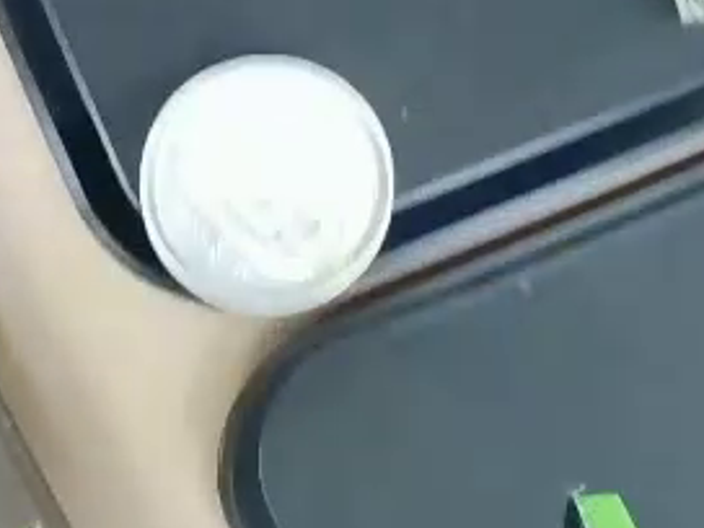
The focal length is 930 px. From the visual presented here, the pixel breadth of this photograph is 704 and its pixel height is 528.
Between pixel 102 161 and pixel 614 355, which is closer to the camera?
pixel 102 161

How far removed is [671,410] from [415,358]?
0.104m

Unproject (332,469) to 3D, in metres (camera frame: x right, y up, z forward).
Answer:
(-0.006, -0.073, 0.327)

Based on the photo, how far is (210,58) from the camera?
290 millimetres

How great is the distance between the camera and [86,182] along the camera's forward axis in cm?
28.8

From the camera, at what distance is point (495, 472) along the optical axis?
33.5cm

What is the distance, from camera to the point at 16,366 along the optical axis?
0.306 m

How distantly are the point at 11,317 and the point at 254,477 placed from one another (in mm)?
102

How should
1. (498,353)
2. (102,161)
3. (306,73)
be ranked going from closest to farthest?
(306,73) < (102,161) < (498,353)

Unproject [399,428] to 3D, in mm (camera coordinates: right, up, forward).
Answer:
(17, -58, 326)

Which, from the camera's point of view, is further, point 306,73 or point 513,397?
point 513,397

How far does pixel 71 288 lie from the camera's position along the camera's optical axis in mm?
303

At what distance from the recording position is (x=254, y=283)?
187 mm

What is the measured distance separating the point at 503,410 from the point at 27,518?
17.7 centimetres

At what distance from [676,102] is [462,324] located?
10.9 cm

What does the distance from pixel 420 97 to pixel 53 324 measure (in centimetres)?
14.5

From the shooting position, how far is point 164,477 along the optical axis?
0.321 m

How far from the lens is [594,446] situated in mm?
338

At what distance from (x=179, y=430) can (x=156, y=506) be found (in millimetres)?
31

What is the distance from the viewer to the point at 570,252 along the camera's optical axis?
32.0cm

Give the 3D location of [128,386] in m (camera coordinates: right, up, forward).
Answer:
(-0.077, -0.042, 0.312)

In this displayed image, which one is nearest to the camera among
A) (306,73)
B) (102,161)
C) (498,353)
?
(306,73)

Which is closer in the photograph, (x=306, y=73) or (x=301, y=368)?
(x=306, y=73)
